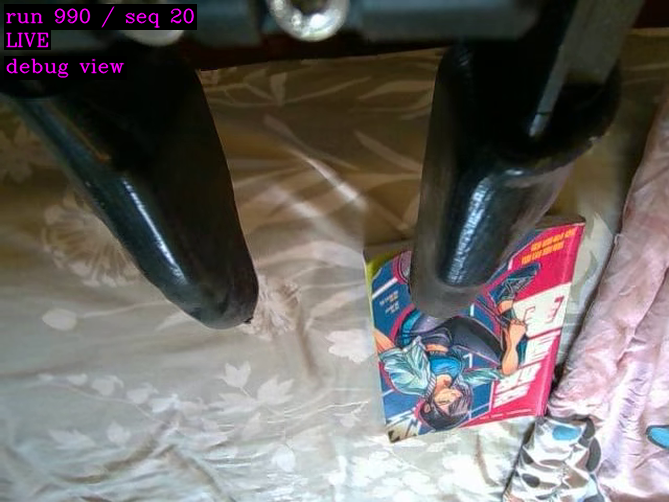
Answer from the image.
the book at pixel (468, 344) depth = 32.4 cm
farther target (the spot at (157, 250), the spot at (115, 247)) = the spot at (115, 247)
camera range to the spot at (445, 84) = 7.0 cm
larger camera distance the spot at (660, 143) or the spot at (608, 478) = the spot at (608, 478)
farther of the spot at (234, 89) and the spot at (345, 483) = the spot at (345, 483)
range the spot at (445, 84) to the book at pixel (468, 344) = 28.4 cm
